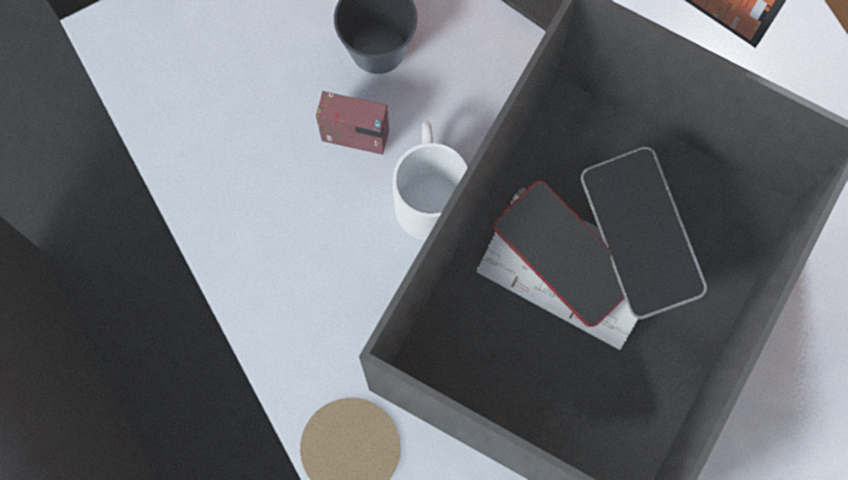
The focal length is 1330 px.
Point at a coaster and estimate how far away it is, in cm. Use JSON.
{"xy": [350, 442], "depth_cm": 133.3}
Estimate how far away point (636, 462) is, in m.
1.329
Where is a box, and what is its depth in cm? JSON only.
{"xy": [353, 122], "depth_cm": 133.2}
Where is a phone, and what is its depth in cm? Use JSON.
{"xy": [643, 233], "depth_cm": 129.2}
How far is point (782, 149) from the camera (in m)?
1.299
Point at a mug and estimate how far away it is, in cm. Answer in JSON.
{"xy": [425, 183], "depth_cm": 139.9}
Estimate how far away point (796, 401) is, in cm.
134.7
